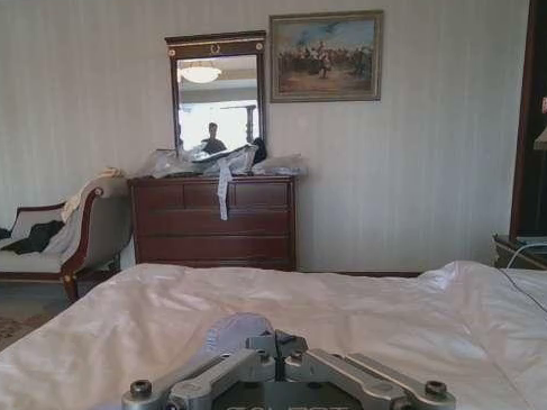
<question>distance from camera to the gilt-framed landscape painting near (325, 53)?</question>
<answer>3.203 m, roughly.</answer>
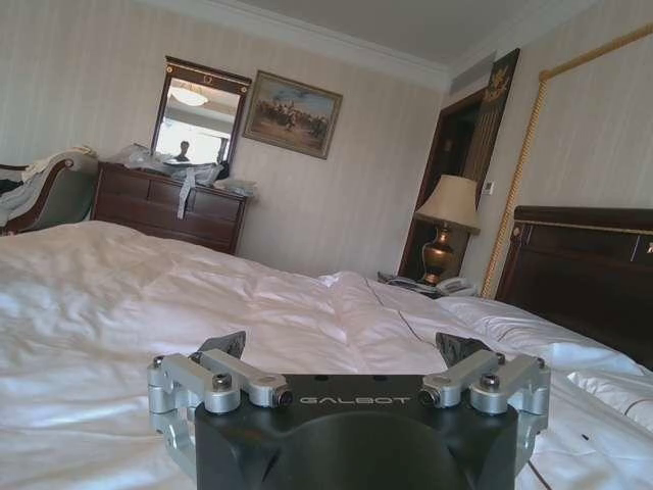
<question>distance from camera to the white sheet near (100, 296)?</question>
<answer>0.879 m, roughly.</answer>
